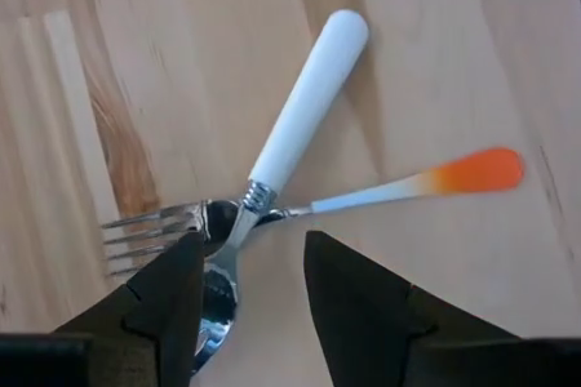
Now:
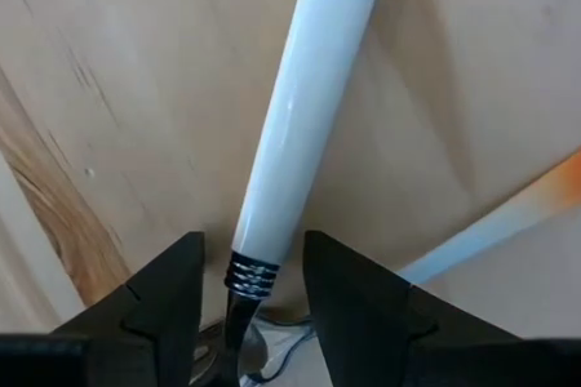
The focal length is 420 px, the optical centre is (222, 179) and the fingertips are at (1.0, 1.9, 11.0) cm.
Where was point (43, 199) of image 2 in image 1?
[105, 119]
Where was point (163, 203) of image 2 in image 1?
[188, 141]
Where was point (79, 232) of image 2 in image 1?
[124, 146]
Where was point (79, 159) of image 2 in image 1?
[138, 102]
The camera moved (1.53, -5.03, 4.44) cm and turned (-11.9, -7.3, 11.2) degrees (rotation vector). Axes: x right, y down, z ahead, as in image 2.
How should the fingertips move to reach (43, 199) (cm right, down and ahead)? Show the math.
In image 1: (105, 119)
Lens distortion: small
Without the rotation = (105, 119) rotated by (11.9, 7.3, -11.2) degrees = (139, 49)
Shift in y = 49 - 199 = -150 px
Pixels from centre = 49 - 179 = -130 px
Depth = (focal length * move down - pixels from centre * move ahead) / shift = (420 * (-5.03) - (-130) * 4.44) / (-150) = (-2112.6 - (-577.2)) / (-150) = -1535.4 / (-150) = 10.2 cm
Right of the camera = (x - centre x) * depth / focal length = (43 - 222) * 10.2 / 420 = -4.3 cm
Down from the camera = (y - centre y) * depth / focal length = (199 - 179) * 10.2 / 420 = 0.5 cm
From the fingertips = (right, down, depth) - fingertips = (-4.3, 0.5, 10.2) - (1.0, 1.9, 11.0) = (-5.3, -1.4, -0.8) cm
If I closed now, would that point be between the fingertips? no
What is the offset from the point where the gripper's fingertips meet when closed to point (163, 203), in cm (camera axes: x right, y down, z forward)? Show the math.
In image 1: (188, 141)
Lens distortion: small
Without the rotation = (188, 141) rotated by (11.9, 7.3, -11.2) degrees = (225, 53)
Shift in y = 53 - 203 = -150 px
Pixels from centre = 53 - 179 = -126 px
Depth = (focal length * move down - pixels from centre * move ahead) / shift = (420 * (-5.03) - (-126) * 4.44) / (-150) = (-2112.6 - (-559.44)) / (-150) = -1553.16 / (-150) = 10.4 cm
Right of the camera = (x - centre x) * depth / focal length = (163 - 222) * 10.4 / 420 = -1.5 cm
Down from the camera = (y - centre y) * depth / focal length = (203 - 179) * 10.4 / 420 = 0.6 cm
From the fingertips = (right, down, depth) - fingertips = (-1.5, 0.6, 10.4) - (1.0, 1.9, 11.0) = (-2.5, -1.3, -0.6) cm
If I closed now, would that point be between the fingertips? maybe
